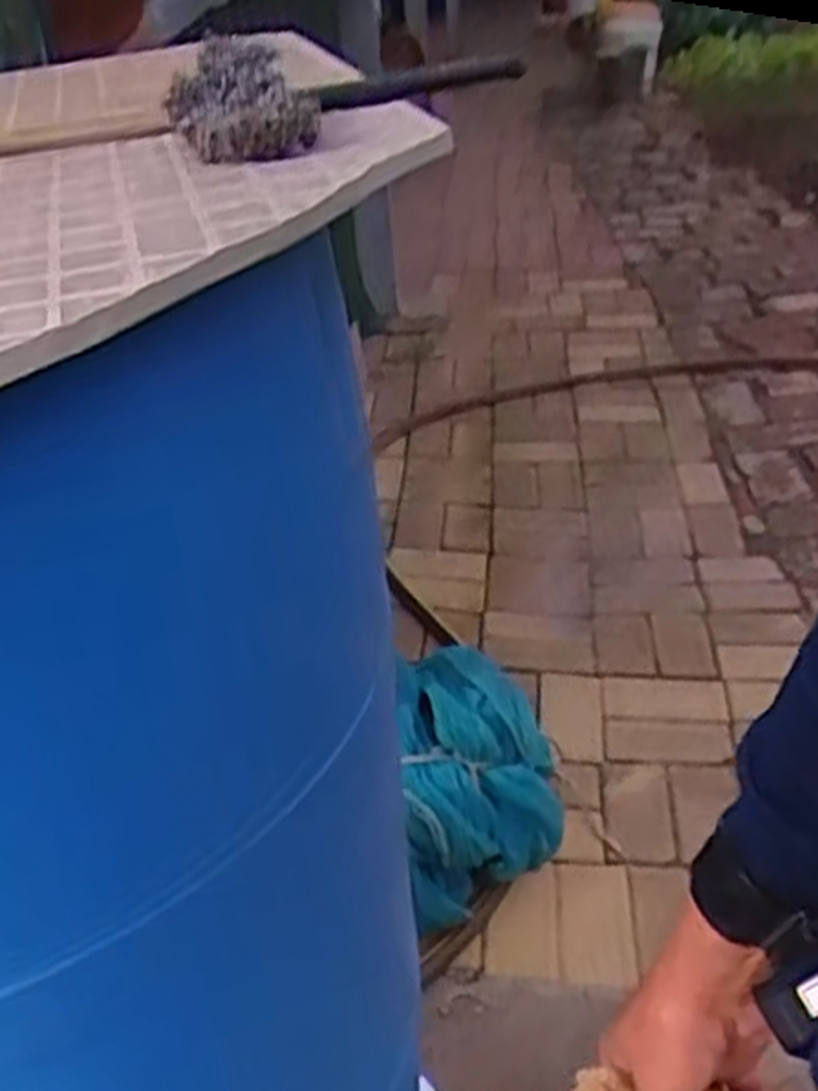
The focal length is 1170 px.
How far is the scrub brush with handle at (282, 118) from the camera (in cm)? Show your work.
Edge pixels: (172, 78), (521, 75)
Real size: about 18.5 cm
Apparent size = sqrt((521 - 172)^2 + (78 - 75)^2) = 349 px
Depth = focal length * real size / apparent size = 1170 * 18.5 / 349 = 62.0 cm
